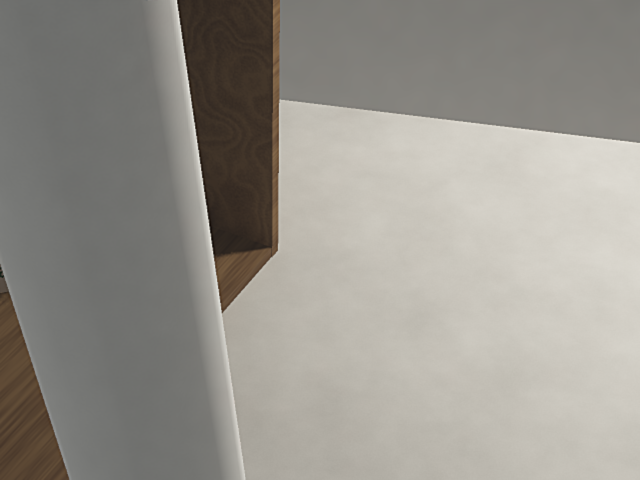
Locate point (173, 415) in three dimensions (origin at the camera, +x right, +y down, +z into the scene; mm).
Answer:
(-38, 46, 372)

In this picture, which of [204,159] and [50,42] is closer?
[50,42]

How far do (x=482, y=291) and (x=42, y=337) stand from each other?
727mm

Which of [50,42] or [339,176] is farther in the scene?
[339,176]

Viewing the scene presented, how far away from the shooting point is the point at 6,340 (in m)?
0.983

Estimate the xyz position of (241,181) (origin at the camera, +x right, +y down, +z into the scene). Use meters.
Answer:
(-0.058, -0.043, 1.047)

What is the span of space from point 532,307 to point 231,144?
25.0 centimetres

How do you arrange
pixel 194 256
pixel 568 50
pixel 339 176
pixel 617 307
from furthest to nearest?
pixel 568 50, pixel 339 176, pixel 617 307, pixel 194 256

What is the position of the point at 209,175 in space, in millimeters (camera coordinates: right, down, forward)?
(-83, -48, 1060)

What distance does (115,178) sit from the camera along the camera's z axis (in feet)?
0.990

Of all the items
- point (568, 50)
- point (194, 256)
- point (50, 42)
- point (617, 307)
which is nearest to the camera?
point (50, 42)

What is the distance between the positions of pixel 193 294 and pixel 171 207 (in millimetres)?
35

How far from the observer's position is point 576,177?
1.168 metres

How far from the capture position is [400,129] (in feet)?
3.995

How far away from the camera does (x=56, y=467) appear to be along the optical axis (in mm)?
892

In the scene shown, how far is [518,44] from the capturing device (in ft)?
8.877

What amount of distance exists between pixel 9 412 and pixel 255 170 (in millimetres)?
250

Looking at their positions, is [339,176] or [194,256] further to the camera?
[339,176]

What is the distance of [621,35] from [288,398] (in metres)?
1.950

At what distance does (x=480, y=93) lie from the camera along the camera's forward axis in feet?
8.417

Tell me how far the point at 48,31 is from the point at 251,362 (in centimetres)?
72.7

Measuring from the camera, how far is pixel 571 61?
8.731ft

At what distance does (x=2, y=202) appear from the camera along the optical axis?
31.1 centimetres
